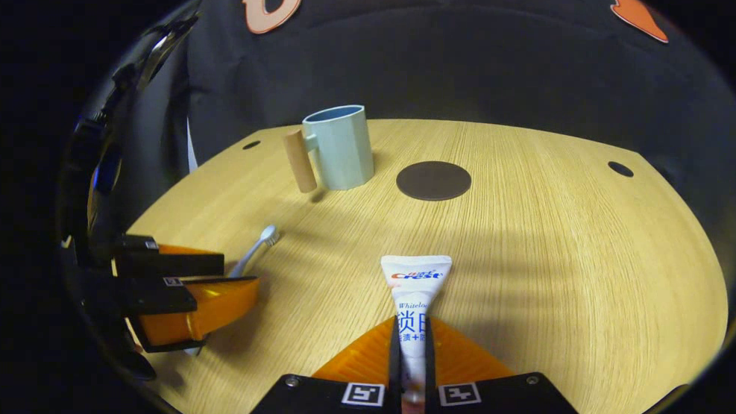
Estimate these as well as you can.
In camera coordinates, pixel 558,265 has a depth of 0.15 metres.
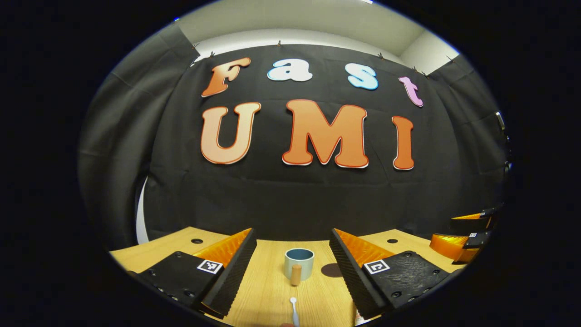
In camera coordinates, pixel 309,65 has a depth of 0.56 metres.
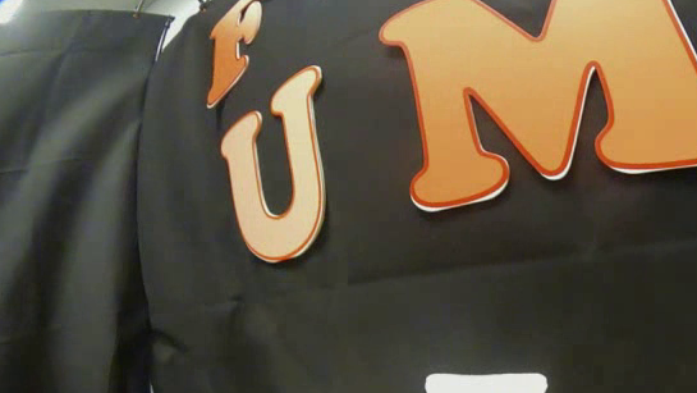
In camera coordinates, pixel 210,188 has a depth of 0.83 metres.
